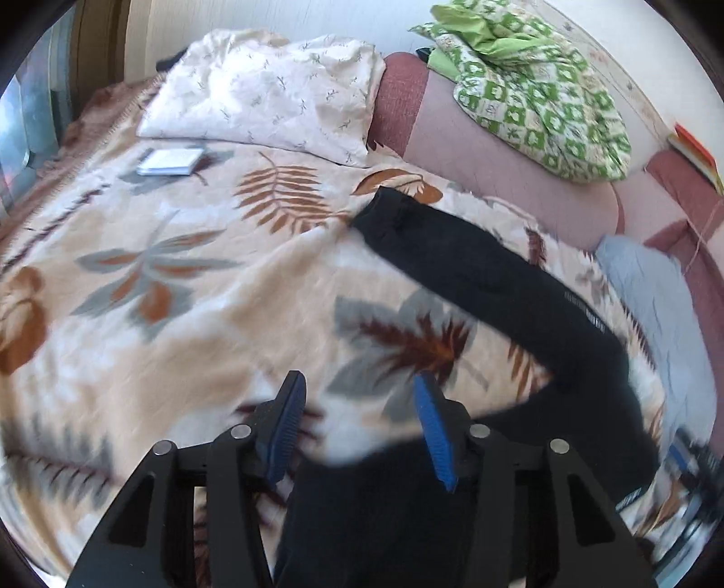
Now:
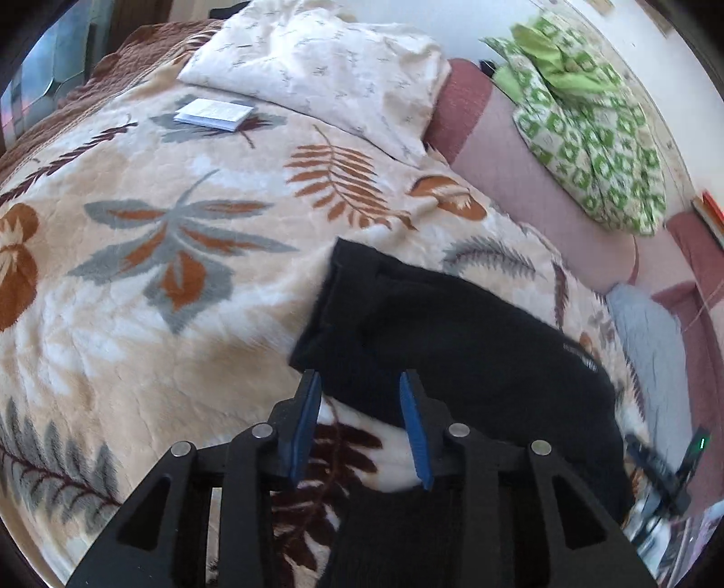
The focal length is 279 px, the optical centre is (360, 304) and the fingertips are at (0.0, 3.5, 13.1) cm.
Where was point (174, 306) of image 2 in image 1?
[150, 323]
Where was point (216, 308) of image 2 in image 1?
[179, 319]
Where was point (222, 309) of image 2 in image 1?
[183, 319]
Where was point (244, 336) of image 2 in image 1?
[200, 335]
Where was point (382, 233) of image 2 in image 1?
[319, 233]
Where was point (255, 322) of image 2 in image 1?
[207, 323]
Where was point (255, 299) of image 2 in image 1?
[207, 307]
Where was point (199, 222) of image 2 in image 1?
[165, 257]
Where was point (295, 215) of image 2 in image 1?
[243, 235]
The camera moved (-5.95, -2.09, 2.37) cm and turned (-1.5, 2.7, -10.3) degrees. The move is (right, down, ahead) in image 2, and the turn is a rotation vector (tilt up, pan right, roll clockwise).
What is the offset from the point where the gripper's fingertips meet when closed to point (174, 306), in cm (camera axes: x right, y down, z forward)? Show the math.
In image 1: (150, 323)
Lens distortion: too large to triangulate
Estimated depth ≈ 13.7 cm
Right of the camera ≈ -10.9 cm
Down from the camera ≈ 0.1 cm
Offset = (right, down, depth) − fingertips = (-10.9, 0.1, 13.7) − (0.0, 3.5, 13.1) = (-10.9, -3.4, 0.6) cm
Between the fingers? no
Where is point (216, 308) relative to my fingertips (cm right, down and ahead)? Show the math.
In image 1: (179, 319)
Lens distortion: too large to triangulate
Estimated depth ≈ 14.5 cm
Right of the camera ≈ -8.3 cm
Down from the camera ≈ 0.2 cm
Offset = (right, down, depth) − fingertips = (-8.3, 0.2, 14.5) − (0.0, 3.5, 13.1) = (-8.3, -3.3, 1.4) cm
Between the fingers? no
